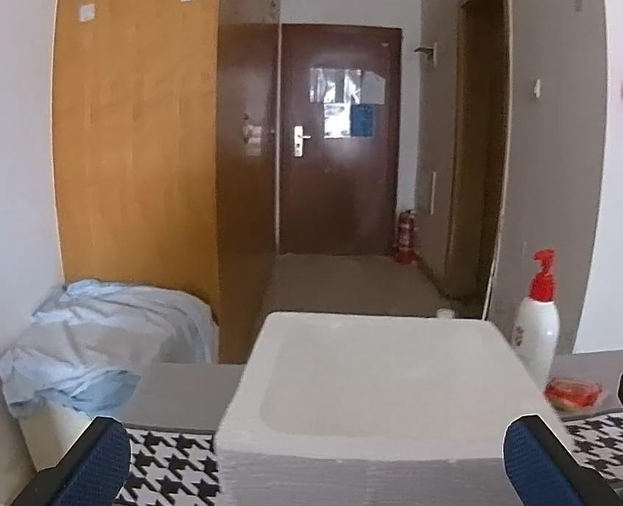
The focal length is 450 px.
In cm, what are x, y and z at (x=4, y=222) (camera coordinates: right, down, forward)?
(-89.1, -10.6, 110.1)

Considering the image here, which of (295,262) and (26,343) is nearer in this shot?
(26,343)

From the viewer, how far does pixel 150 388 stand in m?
0.528

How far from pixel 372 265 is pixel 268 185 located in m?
1.138

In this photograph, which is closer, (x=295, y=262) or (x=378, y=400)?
(x=378, y=400)

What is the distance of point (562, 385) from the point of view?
1.611 ft

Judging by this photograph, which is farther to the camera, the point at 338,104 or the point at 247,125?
the point at 338,104

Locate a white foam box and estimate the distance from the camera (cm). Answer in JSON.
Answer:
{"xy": [372, 468], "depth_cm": 19.1}

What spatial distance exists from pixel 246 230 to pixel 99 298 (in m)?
0.855

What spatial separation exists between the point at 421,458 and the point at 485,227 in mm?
2632

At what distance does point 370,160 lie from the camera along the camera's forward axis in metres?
3.863

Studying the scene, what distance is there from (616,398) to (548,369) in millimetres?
176

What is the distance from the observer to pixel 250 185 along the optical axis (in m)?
2.225

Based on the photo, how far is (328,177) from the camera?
389.4cm

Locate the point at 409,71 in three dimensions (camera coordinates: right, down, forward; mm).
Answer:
(838, -1591, 3664)

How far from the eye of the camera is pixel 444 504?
192 millimetres

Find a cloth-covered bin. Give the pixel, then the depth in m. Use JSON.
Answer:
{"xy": [92, 357], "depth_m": 1.064}

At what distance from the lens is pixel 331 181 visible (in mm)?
3902

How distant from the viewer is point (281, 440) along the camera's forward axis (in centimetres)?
20.0
